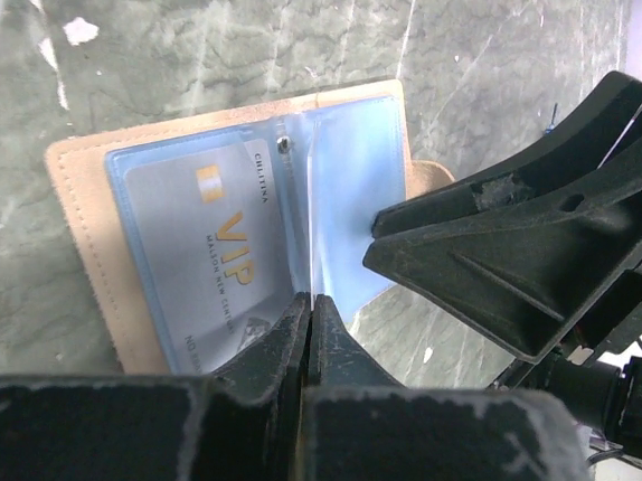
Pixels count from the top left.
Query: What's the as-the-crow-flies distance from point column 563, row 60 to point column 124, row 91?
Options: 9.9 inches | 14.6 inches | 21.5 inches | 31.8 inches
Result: 14.6 inches
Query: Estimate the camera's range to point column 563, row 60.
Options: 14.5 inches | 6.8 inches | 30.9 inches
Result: 14.5 inches
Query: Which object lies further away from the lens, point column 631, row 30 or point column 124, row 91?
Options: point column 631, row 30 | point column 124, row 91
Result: point column 631, row 30
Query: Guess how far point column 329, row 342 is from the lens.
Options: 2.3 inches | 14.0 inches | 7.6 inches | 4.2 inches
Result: 4.2 inches
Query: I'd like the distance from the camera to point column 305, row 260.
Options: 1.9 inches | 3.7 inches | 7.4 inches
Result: 7.4 inches
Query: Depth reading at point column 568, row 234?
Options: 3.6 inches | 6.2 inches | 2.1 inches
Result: 6.2 inches
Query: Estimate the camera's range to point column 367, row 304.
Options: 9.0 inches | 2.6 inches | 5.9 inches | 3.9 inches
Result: 9.0 inches
